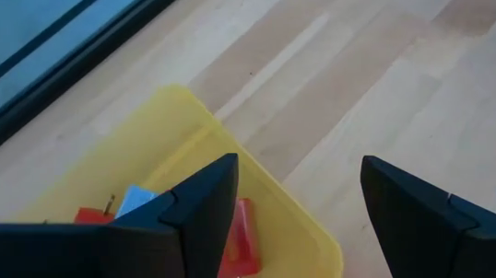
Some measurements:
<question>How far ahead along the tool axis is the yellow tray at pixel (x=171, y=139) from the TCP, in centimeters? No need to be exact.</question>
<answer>Looks like 17 cm.</answer>
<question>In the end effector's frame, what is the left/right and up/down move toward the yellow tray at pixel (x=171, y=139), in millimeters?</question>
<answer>The gripper should go 108 mm left and 66 mm down.</answer>
